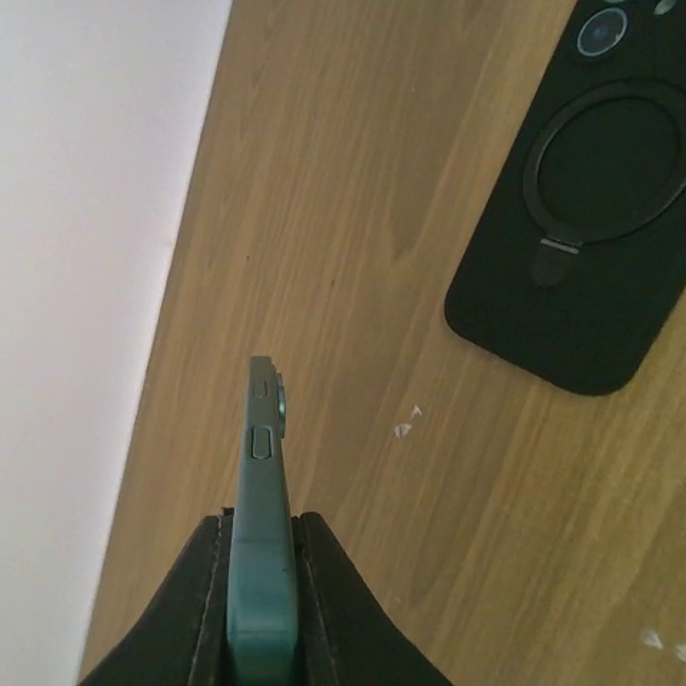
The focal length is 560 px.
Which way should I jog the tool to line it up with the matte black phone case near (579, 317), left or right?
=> Right, judging by the image.
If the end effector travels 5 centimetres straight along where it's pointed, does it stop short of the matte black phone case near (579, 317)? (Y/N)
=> Y.
